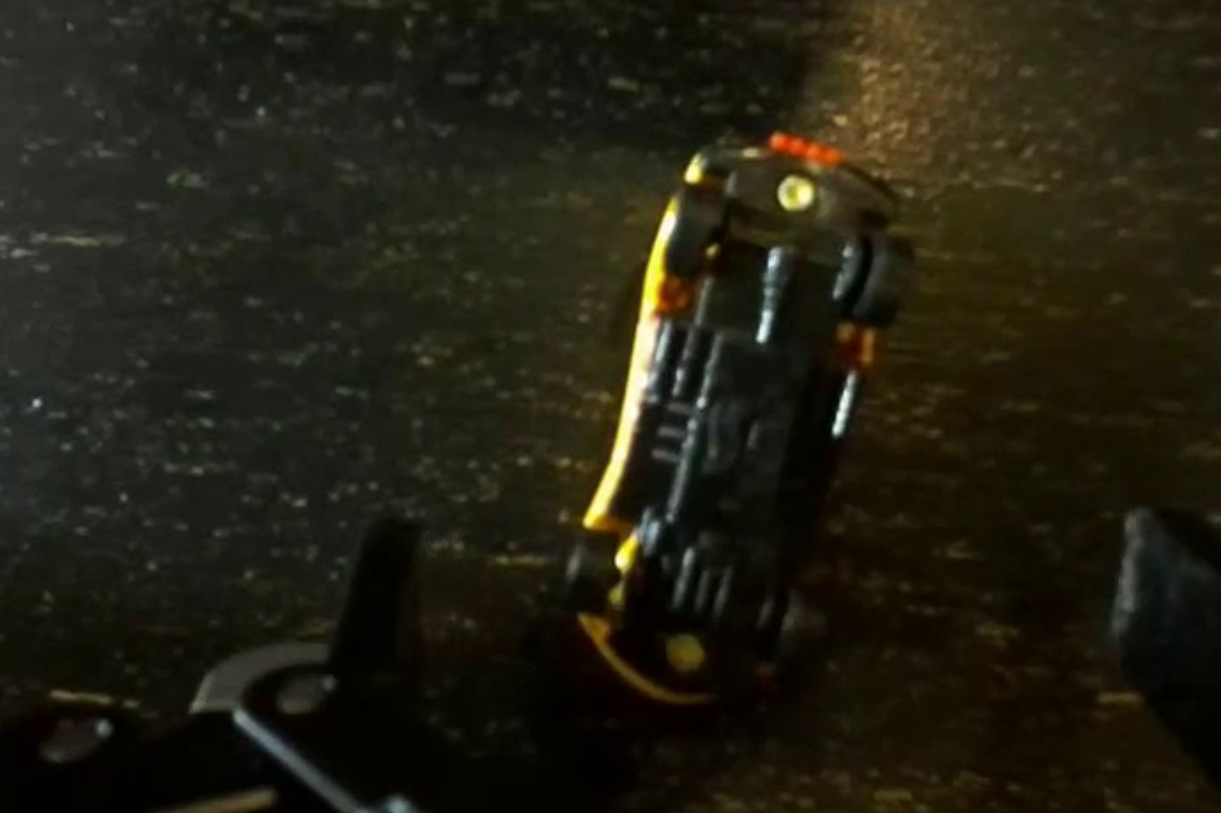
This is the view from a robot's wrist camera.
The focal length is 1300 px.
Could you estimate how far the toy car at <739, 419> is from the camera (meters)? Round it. Approx. 0.16 meters.
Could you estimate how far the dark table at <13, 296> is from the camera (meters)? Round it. Approx. 0.18 meters.
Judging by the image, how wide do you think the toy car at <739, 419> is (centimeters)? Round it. Approx. 3 centimeters.
